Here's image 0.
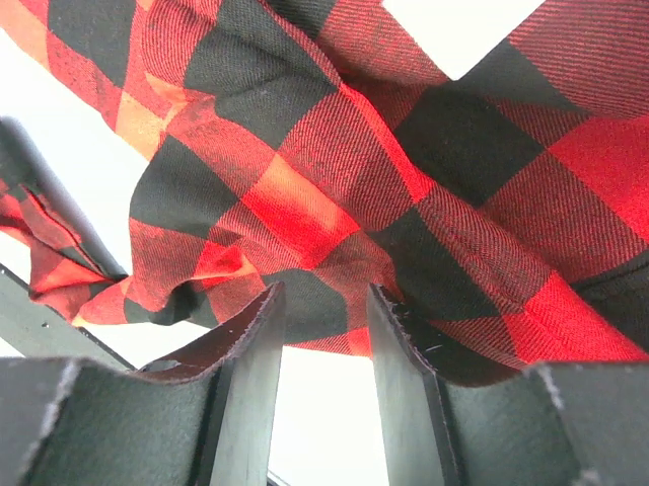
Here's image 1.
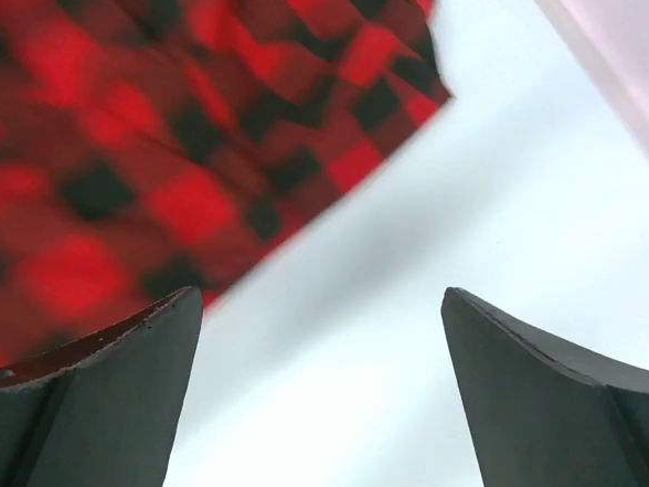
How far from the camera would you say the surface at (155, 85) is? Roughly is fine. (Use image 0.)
0.13 metres
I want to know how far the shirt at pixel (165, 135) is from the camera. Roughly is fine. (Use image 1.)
0.30 metres
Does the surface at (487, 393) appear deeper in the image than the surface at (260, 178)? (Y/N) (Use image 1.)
N
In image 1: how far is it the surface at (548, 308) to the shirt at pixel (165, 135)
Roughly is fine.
0.32 metres
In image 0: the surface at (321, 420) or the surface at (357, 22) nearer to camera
the surface at (357, 22)
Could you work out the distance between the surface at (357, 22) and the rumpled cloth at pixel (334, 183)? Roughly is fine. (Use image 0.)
0.04 metres
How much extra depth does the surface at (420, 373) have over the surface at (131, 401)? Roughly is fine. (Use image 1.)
0.24 metres
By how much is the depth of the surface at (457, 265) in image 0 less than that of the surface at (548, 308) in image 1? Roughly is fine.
0.24 metres
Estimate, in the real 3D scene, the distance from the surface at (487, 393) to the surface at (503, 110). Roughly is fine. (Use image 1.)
0.30 metres
